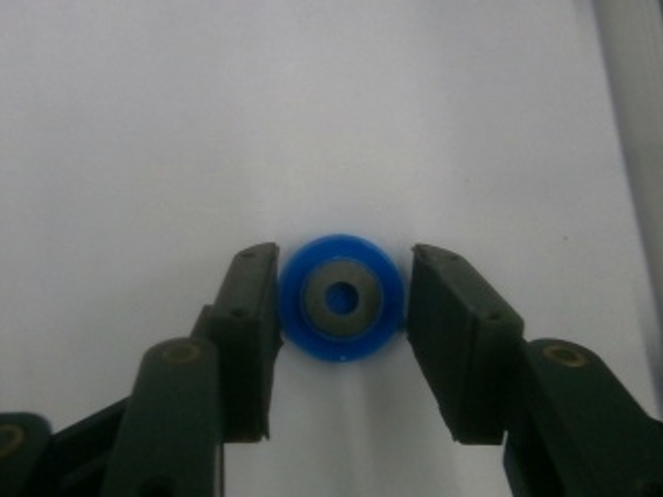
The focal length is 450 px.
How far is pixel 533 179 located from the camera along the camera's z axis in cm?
11.5

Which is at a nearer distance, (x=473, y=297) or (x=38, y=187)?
(x=473, y=297)

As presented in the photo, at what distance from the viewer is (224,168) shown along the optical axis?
11.0 cm

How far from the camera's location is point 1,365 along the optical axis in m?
0.105

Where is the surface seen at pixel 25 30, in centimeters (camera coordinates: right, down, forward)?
(-7.7, -5.5, 10.8)

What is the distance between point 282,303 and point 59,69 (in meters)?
0.081

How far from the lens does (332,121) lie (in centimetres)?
11.2

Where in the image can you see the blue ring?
(340,299)

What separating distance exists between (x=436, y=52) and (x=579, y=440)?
0.096 m

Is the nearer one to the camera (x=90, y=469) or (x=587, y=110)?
(x=90, y=469)

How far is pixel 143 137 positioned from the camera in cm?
10.9

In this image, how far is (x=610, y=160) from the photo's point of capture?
11.6 cm

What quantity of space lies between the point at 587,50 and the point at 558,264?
5.4 cm

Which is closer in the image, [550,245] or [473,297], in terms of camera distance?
[473,297]

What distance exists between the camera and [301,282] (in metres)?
0.103

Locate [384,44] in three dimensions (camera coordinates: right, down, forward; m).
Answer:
(0.013, -0.051, 0.113)

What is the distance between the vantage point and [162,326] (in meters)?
0.108

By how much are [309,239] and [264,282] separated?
0.109 feet
